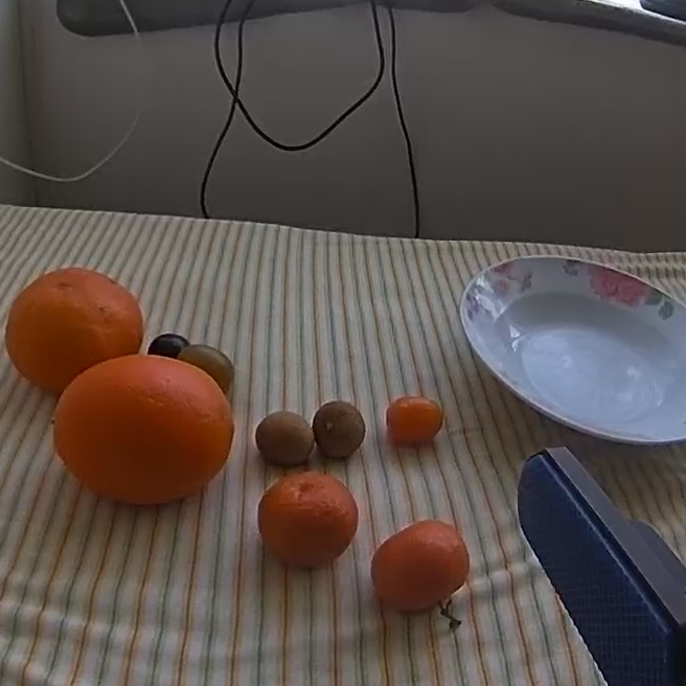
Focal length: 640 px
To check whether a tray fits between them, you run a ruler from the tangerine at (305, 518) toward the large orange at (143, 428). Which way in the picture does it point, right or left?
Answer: Left.
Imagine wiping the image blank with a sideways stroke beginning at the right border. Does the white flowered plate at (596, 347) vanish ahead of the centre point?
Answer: Yes.
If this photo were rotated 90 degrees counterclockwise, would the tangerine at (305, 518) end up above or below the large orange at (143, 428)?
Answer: Above.
